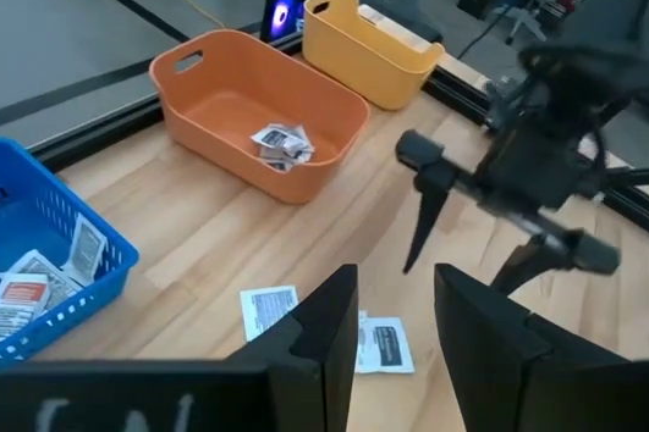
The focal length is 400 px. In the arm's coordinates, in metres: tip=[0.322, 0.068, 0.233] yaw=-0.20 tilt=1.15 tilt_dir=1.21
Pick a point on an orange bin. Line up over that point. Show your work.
Orange bin: at (246, 89)
Where the gripper would land: below the image
Offset right in the image ≈ -0.099 m
Offset up in the image ≈ 0.392 m
Image right, in the arm's axes = (cos(yaw), sin(yaw)) = (cos(-0.20), sin(-0.20)) = (0.980, -0.199)
Image up, in the arm's axes = (-sin(yaw), cos(yaw)) = (0.199, 0.980)
Move = offset right × image right + offset up × image up = -0.099 × (0.980, -0.199) + 0.392 × (0.199, 0.980) = (-0.019, 0.404) m
Goal = tip + move = (0.322, 0.068) + (-0.019, 0.404) = (0.303, 0.472) m
Length of the move = √((-0.019)² + 0.404²) = 0.404 m
Already lined up (within 0.02 m)? 0.404 ≥ 0.02, so no
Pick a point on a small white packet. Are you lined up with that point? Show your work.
Small white packet: at (88, 242)
Where the gripper would land: below the image
Offset right in the image ≈ -0.158 m
Offset up in the image ≈ 0.125 m
Image right, in the arm's axes = (cos(yaw), sin(yaw)) = (cos(-0.20), sin(-0.20)) = (0.980, -0.199)
Image up, in the arm's axes = (-sin(yaw), cos(yaw)) = (0.199, 0.980)
Move = offset right × image right + offset up × image up = -0.158 × (0.980, -0.199) + 0.125 × (0.199, 0.980) = (-0.130, 0.154) m
Goal = tip + move = (0.322, 0.068) + (-0.130, 0.154) = (0.192, 0.222) m
Length of the move = √((-0.130)² + 0.154²) = 0.202 m
Lined up (within 0.02 m)? 0.202 ≥ 0.02, so no
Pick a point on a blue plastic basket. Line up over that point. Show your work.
Blue plastic basket: at (26, 206)
Where the gripper would land: below the image
Offset right in the image ≈ -0.228 m
Offset up in the image ≈ 0.168 m
Image right, in the arm's axes = (cos(yaw), sin(yaw)) = (cos(-0.20), sin(-0.20)) = (0.980, -0.199)
Image up, in the arm's axes = (-sin(yaw), cos(yaw)) = (0.199, 0.980)
Move = offset right × image right + offset up × image up = -0.228 × (0.980, -0.199) + 0.168 × (0.199, 0.980) = (-0.190, 0.210) m
Goal = tip + move = (0.322, 0.068) + (-0.190, 0.210) = (0.132, 0.278) m
Length of the move = √((-0.190)² + 0.210²) = 0.283 m
Already lined up (within 0.02 m)? 0.283 ≥ 0.02, so no
